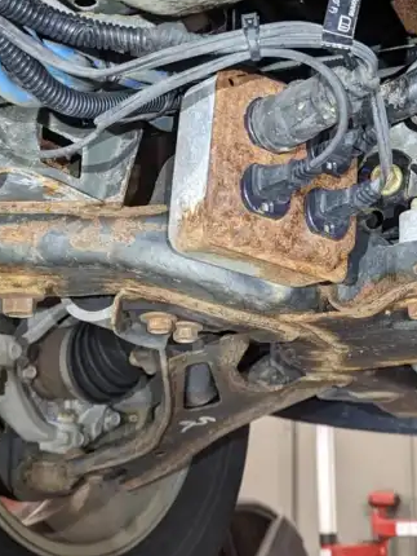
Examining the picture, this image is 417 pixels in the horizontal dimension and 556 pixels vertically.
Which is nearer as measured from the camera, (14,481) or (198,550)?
(14,481)

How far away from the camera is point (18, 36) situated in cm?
76

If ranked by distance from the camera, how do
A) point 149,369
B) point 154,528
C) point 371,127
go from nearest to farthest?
point 371,127
point 149,369
point 154,528

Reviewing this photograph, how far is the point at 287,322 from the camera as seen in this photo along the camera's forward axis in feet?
3.37

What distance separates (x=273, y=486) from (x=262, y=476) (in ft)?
0.30

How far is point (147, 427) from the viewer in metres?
1.41

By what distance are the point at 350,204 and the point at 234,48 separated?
190 mm

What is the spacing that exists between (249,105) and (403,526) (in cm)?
352

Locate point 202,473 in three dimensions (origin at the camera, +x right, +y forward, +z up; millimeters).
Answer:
(-10, 1716, -346)

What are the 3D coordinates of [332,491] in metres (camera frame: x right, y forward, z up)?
(0.64, 4.92, -1.10)

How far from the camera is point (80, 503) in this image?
1.48 metres

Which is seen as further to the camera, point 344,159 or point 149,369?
point 149,369

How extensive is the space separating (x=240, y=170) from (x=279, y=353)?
0.41 meters

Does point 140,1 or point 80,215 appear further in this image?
point 80,215

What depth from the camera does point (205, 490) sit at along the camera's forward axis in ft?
5.65

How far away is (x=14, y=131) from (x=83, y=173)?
77 mm

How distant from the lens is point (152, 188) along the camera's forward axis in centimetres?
112

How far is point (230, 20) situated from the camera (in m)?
0.89

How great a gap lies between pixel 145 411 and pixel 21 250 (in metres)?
0.54

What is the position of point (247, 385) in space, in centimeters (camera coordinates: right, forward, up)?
(5, 132, -15)

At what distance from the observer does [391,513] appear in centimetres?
487

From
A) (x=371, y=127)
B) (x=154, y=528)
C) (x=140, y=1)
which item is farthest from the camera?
(x=154, y=528)

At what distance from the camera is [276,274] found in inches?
36.2
